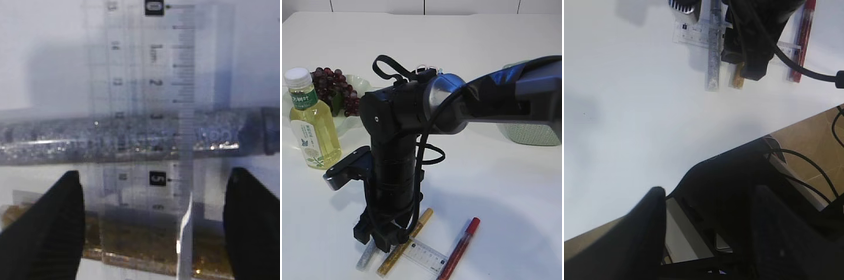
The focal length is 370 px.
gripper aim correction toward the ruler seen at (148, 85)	Left: 0.1 cm / up: 3.0 cm
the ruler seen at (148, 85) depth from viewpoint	11.4 cm
